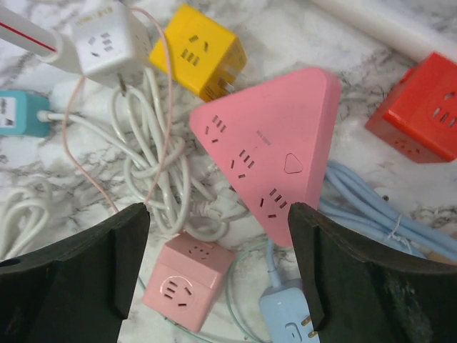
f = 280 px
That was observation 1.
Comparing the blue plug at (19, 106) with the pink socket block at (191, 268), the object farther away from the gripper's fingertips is the blue plug.
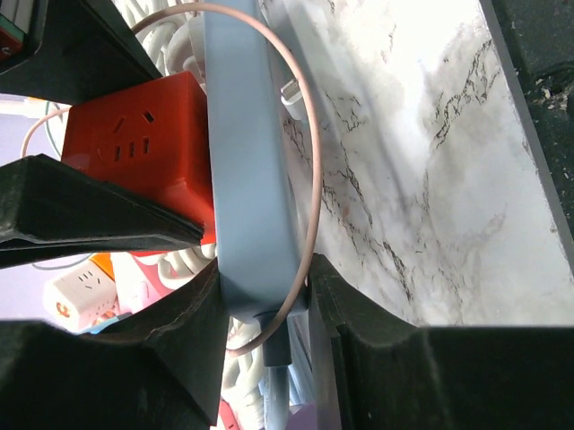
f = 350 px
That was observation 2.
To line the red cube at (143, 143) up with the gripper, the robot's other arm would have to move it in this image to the right.
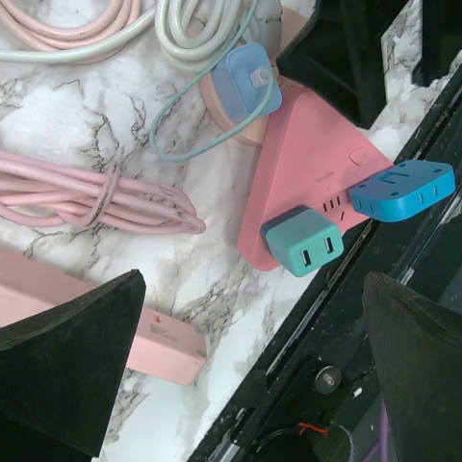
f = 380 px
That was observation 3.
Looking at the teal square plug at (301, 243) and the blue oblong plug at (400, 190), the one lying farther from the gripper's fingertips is the blue oblong plug.
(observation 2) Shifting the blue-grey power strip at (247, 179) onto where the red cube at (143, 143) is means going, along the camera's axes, 4.1 cm left, 1.5 cm up and 0.7 cm forward.
